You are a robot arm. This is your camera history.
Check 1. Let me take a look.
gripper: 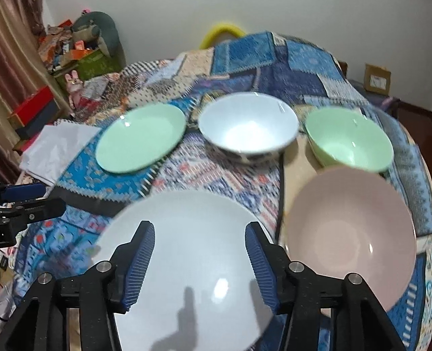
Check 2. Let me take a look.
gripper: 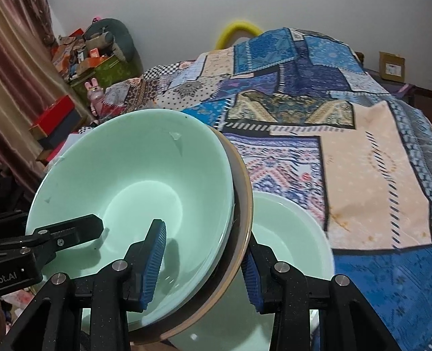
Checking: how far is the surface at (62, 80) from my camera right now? I'd say 1297 mm.
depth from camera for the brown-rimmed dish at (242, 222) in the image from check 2 It's 95 mm away.
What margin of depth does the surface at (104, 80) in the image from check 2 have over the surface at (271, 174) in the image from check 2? The surface at (104, 80) in the image from check 2 is 1056 mm farther back.
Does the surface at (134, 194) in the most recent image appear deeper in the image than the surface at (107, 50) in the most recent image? no
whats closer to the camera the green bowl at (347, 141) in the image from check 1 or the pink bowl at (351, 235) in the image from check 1 The pink bowl is closer.
